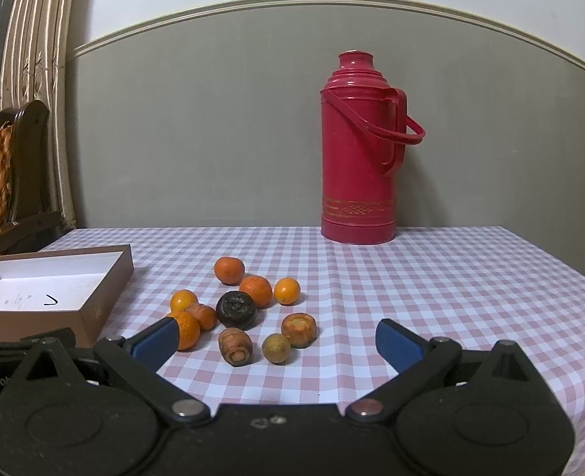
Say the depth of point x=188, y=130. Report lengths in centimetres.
66.3 cm

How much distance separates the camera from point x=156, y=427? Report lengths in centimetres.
4.5 cm

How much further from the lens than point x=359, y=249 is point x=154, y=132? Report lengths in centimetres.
14.2 cm

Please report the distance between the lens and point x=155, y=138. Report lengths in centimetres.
67.2 cm

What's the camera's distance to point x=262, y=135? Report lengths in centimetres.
65.6 cm

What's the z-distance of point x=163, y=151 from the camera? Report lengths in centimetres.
68.1 cm

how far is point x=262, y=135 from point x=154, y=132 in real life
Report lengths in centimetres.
27.5 cm

